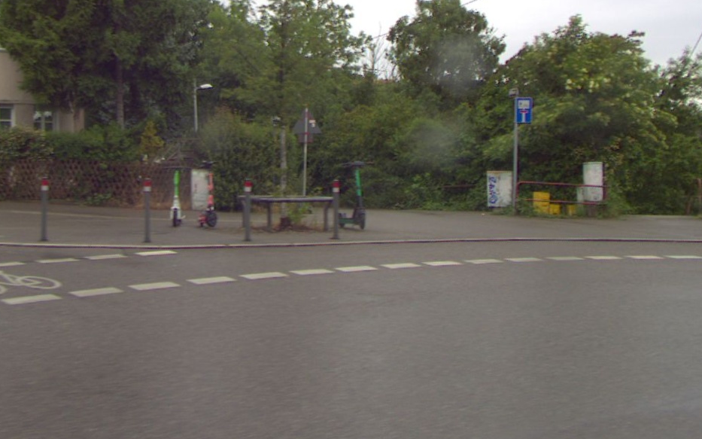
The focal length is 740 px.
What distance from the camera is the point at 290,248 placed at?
10.4 metres

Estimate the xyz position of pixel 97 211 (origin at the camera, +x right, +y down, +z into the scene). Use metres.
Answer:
(-5.76, -0.13, 16.27)

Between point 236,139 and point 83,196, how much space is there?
4.42 metres

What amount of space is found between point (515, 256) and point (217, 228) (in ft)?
15.5

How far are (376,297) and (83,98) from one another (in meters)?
16.0

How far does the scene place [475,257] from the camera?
34.7 feet

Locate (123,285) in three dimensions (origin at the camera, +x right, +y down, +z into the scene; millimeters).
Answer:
(-2294, 654, 7290)

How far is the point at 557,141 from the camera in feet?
73.5

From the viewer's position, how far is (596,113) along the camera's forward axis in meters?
21.5

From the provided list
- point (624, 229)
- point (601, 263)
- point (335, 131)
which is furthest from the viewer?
point (335, 131)

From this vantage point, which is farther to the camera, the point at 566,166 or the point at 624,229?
the point at 566,166

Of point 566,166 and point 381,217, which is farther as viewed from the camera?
point 566,166

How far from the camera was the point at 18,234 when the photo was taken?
407 inches

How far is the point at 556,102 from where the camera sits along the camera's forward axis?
21399mm

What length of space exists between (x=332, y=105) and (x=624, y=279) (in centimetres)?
2332

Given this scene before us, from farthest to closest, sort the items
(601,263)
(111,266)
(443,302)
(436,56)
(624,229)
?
(436,56)
(624,229)
(601,263)
(111,266)
(443,302)

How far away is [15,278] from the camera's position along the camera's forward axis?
24.0ft

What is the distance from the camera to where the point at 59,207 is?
1747cm

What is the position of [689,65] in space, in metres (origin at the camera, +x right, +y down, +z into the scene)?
(17.54, -7.95, 42.76)

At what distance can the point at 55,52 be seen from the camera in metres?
19.7

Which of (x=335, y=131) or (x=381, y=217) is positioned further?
(x=335, y=131)

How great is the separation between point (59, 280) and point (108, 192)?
1250 cm

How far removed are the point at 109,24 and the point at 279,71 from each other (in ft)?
31.6
